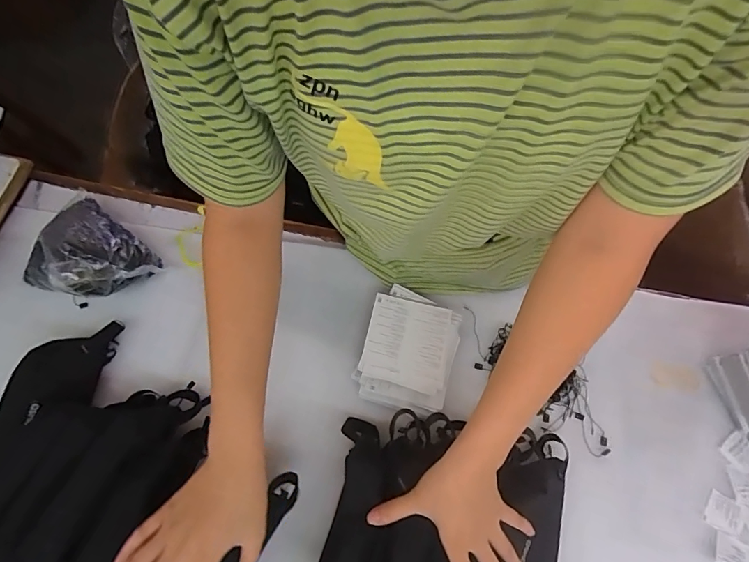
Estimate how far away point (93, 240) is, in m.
0.536
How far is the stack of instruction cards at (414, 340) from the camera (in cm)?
56.4
